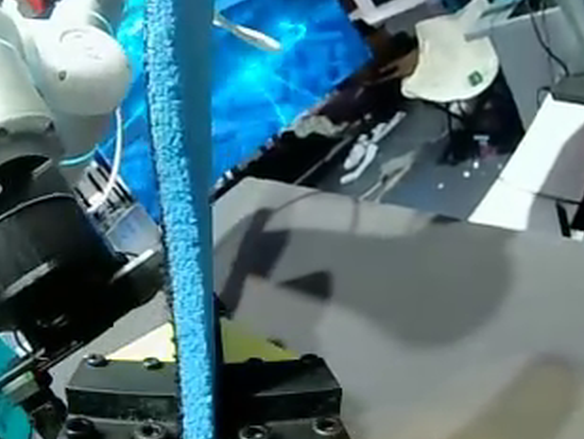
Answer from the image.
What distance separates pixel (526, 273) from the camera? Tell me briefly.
I'd estimate 0.29 metres.
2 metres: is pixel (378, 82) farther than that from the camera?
Yes
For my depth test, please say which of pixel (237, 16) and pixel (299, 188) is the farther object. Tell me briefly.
It would be pixel (237, 16).
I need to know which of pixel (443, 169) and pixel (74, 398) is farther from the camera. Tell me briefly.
Pixel (443, 169), it's more distant.
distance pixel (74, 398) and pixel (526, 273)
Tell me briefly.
They're about 0.33 metres apart.
